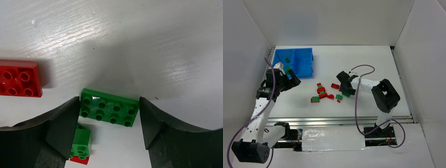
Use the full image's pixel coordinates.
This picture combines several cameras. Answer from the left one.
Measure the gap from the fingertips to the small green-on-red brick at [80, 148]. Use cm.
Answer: 6.1 cm
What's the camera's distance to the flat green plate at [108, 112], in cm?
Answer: 14.8 cm
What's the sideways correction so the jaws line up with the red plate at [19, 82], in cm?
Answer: left by 8.4 cm
